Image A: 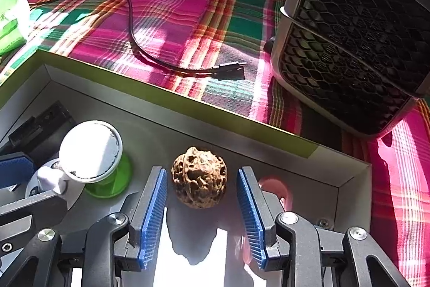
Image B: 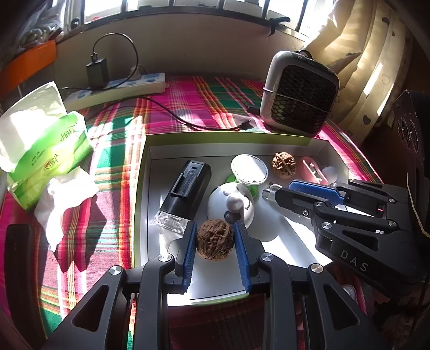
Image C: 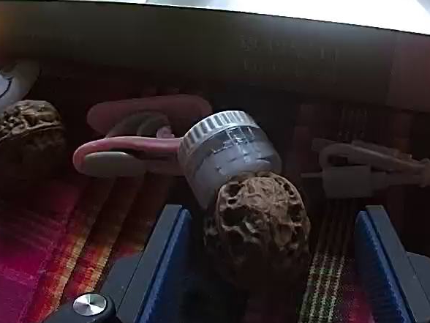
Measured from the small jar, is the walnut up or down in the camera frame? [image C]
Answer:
down
